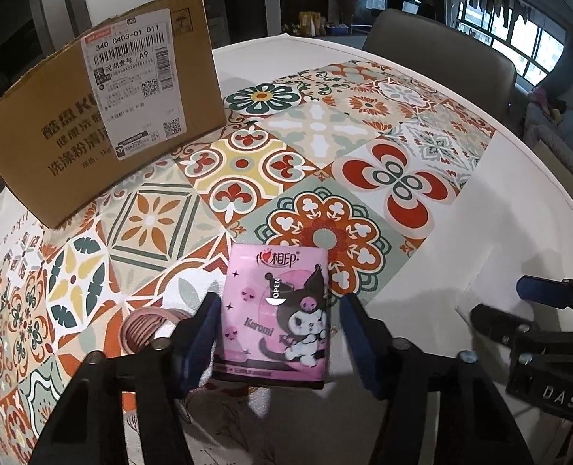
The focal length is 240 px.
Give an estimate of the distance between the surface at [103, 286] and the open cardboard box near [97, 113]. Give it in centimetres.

13.9

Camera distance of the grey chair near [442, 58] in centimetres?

32.5

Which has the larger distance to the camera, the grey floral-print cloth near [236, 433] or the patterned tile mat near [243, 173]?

patterned tile mat

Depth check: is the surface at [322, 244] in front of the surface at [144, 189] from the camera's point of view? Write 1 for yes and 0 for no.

1

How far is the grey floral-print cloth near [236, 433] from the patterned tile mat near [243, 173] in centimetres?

17.8

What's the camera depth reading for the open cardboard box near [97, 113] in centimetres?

13.5

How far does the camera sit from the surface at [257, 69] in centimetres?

33.5

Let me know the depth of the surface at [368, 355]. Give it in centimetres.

7.7

